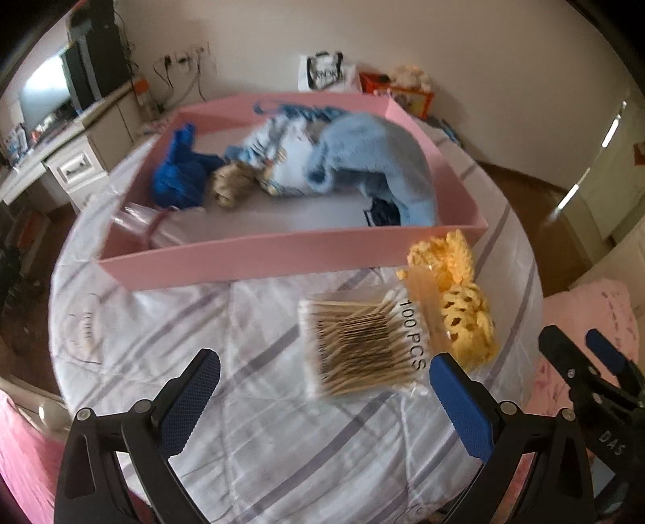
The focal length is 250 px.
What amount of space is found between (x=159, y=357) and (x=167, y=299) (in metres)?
0.05

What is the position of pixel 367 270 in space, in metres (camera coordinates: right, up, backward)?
(0.035, 0.009, -0.205)

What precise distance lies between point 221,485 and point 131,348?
129mm

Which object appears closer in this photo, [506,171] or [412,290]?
[412,290]

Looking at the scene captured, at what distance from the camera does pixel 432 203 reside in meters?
0.16

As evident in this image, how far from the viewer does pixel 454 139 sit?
1.13 m

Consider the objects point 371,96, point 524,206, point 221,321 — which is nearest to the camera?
point 221,321

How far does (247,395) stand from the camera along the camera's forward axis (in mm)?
154

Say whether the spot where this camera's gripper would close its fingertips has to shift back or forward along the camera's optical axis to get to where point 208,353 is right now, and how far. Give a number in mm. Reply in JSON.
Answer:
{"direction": "back", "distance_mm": 35}

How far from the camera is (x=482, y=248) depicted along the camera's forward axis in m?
0.23

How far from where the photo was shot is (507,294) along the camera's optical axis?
205 millimetres

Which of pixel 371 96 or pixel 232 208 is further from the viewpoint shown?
pixel 371 96

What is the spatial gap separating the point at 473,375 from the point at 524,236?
0.21 meters

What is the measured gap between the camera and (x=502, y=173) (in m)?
1.73

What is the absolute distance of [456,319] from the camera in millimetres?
148

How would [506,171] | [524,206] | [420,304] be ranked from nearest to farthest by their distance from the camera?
[420,304] < [524,206] < [506,171]

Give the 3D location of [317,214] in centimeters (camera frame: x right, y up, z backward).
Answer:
(-0.6, 6.2, -22.5)

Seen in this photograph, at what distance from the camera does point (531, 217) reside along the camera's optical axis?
59.10 inches

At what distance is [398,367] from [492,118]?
2049 millimetres

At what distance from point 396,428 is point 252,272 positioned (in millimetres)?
153

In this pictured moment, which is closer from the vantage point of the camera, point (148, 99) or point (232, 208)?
point (232, 208)

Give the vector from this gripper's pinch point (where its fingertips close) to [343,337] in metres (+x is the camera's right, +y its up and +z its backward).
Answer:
(0.011, 0.002, -0.017)

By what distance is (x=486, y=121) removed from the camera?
128.3 cm

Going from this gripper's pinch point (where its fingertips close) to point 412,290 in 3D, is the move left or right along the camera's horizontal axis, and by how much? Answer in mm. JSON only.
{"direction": "right", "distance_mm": 59}

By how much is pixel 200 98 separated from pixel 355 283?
1429mm

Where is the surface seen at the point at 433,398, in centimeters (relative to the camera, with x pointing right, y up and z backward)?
(8.0, -8.5, -15.7)

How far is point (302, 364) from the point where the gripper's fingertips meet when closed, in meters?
0.04
